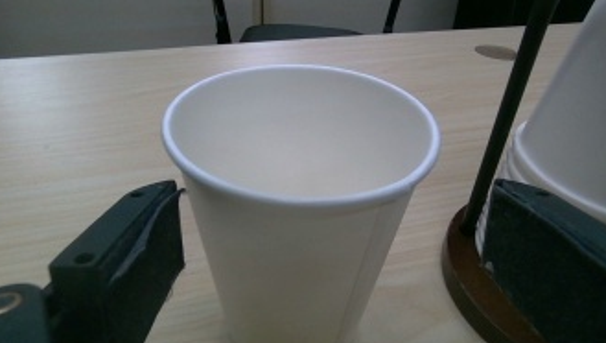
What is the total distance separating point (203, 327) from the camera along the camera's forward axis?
0.516 ft

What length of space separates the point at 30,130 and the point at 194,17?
1272 mm

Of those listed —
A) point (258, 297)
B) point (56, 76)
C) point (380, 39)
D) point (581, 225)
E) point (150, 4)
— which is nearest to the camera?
point (581, 225)

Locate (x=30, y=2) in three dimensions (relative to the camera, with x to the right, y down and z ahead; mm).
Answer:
(-868, -537, 1249)

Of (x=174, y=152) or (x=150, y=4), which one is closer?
(x=174, y=152)

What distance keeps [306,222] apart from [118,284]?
4.0 cm

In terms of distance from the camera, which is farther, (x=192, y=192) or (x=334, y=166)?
(x=334, y=166)

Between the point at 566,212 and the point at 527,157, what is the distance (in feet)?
0.267

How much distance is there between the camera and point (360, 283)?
0.114 metres

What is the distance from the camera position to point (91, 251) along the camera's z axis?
0.063m

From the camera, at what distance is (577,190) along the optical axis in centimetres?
13.4

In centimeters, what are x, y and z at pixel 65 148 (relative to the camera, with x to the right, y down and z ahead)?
(-15.5, -1.5, 25.6)

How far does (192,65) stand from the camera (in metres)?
0.382

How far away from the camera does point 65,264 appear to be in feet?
0.198

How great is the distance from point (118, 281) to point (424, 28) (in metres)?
1.915

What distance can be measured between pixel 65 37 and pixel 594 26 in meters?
1.555

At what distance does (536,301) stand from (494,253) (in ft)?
0.049

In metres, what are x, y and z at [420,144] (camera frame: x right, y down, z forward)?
(0.033, -0.008, 0.114)

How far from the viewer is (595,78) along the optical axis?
125 millimetres

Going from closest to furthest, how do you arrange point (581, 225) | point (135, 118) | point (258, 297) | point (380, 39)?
point (581, 225) → point (258, 297) → point (135, 118) → point (380, 39)

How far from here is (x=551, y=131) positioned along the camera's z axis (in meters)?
0.140

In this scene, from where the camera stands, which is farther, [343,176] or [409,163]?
[343,176]

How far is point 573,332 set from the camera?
2.69 inches
